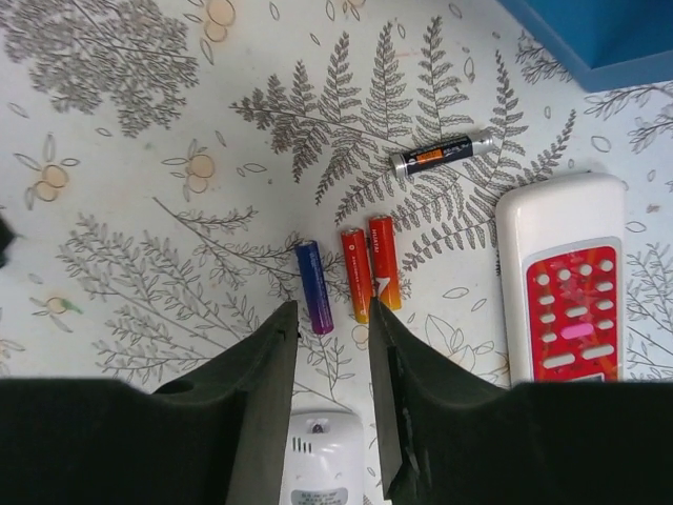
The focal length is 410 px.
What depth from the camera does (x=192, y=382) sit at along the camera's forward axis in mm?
76

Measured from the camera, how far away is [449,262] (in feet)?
0.631

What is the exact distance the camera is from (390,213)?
0.603ft

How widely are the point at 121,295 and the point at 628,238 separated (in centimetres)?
23.8

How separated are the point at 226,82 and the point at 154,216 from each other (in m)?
0.064

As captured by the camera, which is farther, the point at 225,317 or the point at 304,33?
the point at 225,317

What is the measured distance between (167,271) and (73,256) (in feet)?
0.134

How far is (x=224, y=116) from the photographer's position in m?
0.168

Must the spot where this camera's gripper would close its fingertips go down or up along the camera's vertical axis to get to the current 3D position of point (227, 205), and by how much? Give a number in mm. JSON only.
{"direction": "up", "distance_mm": 41}

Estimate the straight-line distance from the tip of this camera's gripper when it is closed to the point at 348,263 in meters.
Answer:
0.036

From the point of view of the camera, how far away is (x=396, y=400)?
78 millimetres

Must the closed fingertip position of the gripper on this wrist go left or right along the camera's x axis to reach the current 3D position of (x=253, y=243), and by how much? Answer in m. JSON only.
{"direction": "left", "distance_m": 0.035}

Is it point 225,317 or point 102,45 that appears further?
point 225,317

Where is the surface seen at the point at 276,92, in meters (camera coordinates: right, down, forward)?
(-0.025, -0.067, 0.166)

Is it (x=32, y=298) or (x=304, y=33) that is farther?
(x=32, y=298)

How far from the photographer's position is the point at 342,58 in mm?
165

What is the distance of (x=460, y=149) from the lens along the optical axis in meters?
0.169

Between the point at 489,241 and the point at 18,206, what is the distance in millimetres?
206

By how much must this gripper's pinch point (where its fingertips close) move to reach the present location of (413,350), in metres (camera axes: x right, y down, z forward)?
(0.019, 0.003, -0.053)

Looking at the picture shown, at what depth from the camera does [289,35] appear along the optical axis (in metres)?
0.161

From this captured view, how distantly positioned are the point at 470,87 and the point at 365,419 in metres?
0.165

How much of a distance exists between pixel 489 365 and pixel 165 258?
16.5cm

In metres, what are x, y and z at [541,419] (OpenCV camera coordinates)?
(0.016, 0.013, 0.032)

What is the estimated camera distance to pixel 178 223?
0.179m

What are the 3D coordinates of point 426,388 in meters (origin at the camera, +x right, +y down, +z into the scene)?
(0.016, 0.023, 0.072)
